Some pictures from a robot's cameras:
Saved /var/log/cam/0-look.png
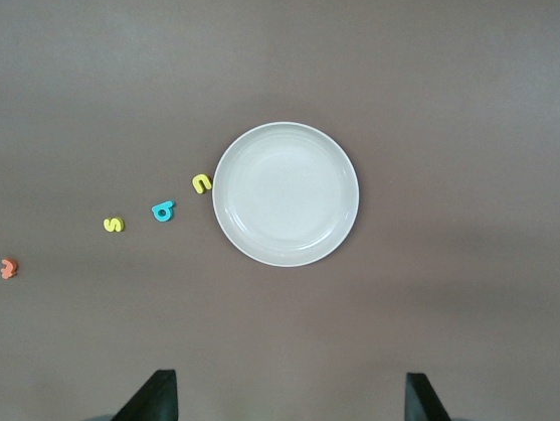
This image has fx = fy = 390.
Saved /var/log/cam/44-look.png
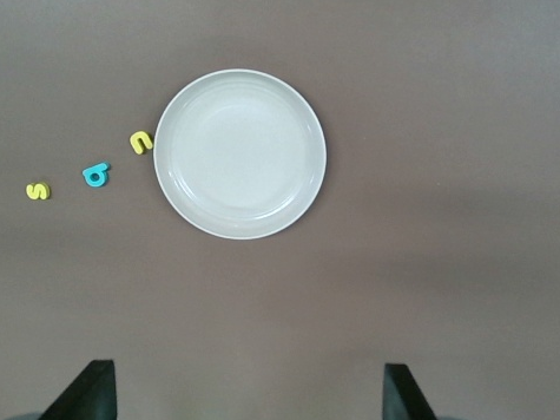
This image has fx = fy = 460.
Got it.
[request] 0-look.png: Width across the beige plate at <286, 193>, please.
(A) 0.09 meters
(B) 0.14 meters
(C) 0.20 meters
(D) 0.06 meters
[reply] (C) 0.20 meters
